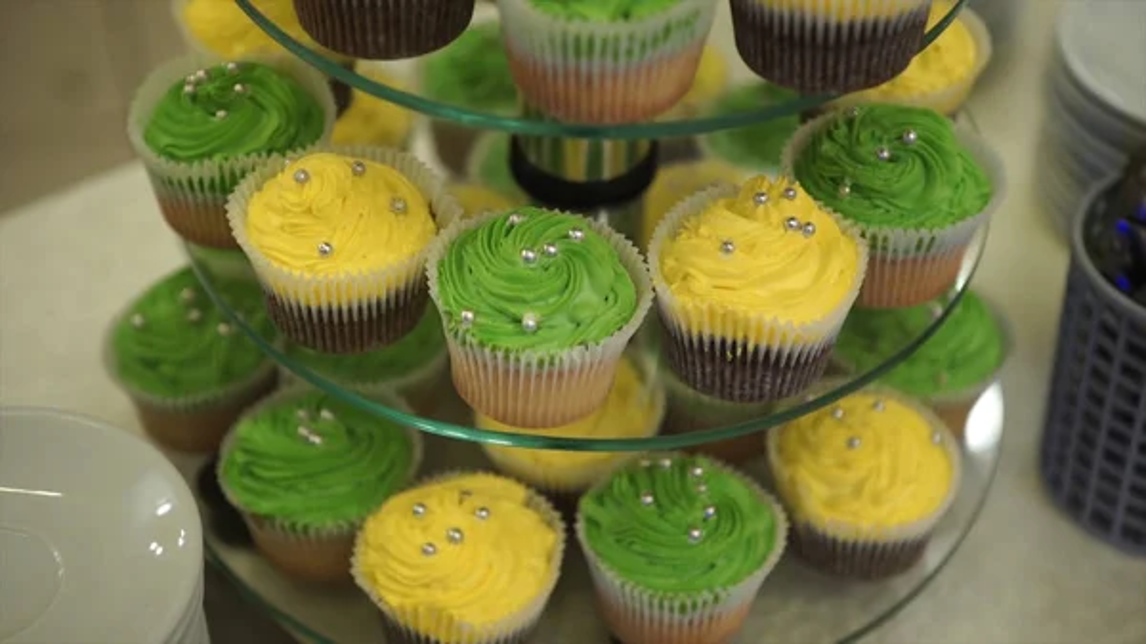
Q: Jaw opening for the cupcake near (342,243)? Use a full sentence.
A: The true width of the cupcake near (342,243) is 7.0 centimetres.
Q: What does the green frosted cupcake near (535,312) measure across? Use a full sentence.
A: The width of the green frosted cupcake near (535,312) is 6.8 centimetres.
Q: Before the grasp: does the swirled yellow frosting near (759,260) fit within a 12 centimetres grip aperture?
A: Yes
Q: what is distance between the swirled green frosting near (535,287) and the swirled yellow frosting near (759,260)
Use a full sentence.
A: In the real scene, the swirled green frosting near (535,287) and the swirled yellow frosting near (759,260) are separated by 7.0 centimetres, point to point.
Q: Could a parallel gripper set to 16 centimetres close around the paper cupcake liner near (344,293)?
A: Yes
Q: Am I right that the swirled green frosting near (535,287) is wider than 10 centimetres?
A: No
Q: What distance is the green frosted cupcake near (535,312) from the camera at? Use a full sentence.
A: From the viewpoint of this photo, the green frosted cupcake near (535,312) is 67.8 centimetres away.
